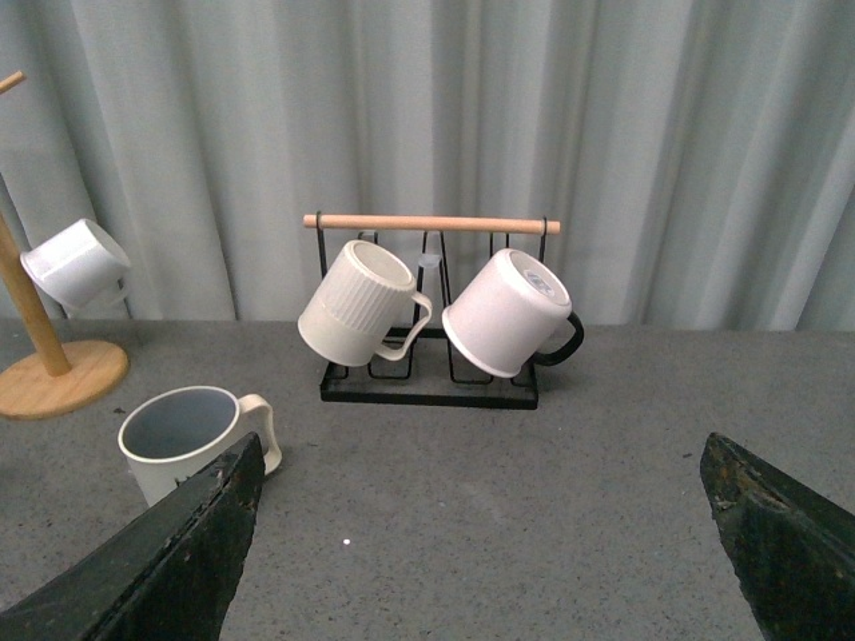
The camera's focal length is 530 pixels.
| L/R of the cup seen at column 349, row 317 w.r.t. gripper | Left. |
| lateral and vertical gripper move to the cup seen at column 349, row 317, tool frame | Left by 3.2 in; down by 6.5 in. |
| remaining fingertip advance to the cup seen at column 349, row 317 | 13.6 in. |
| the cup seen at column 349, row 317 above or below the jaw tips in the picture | Above. |
